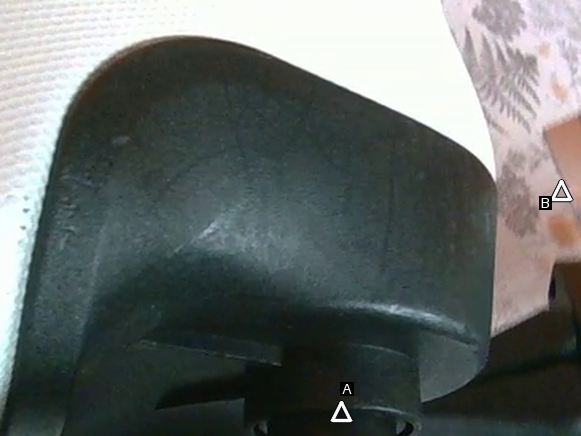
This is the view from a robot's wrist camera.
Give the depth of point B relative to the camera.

It's roughly 0.490 metres from the lens.

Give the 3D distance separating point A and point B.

~0.469 metres

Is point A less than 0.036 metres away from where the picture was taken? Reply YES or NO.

NO

